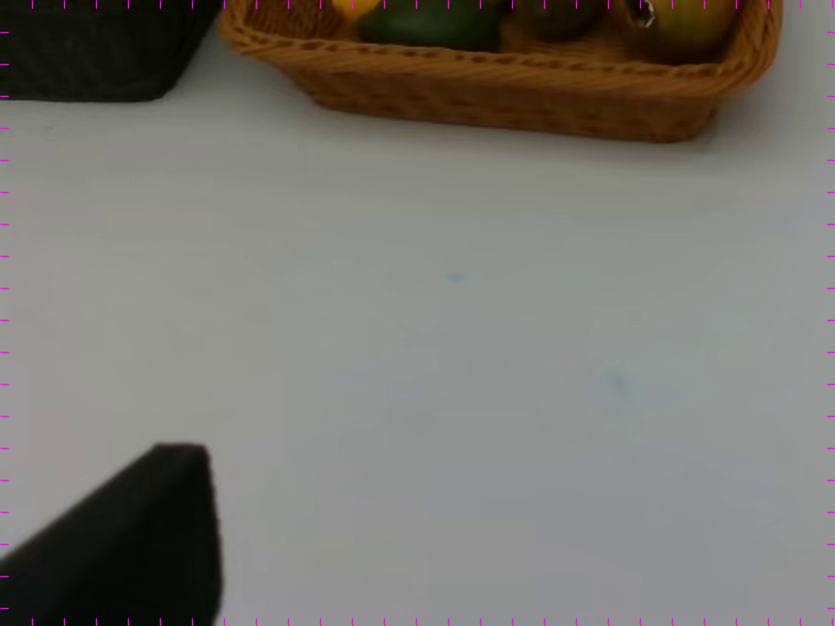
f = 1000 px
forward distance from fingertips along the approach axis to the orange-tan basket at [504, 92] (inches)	16.8
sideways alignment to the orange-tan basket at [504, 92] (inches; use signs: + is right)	-0.7
